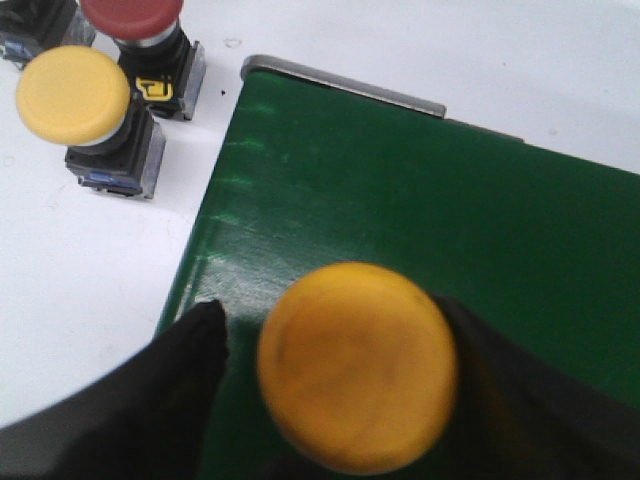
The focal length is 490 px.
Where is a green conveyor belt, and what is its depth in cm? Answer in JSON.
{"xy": [420, 200], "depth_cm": 18.3}
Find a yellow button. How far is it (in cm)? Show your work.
Location: (357, 365)
Opposite edges: (257, 369), (457, 369)
Size in the image = 457 − 257 = 200 px
True size ≈ 4.0 cm
Depth = focal length × true size ÷ size in the image = 490 × 4.0 ÷ 200 = 9.8 cm
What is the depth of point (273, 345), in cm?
9.8
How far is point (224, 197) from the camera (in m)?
0.178
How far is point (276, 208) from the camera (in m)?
0.178
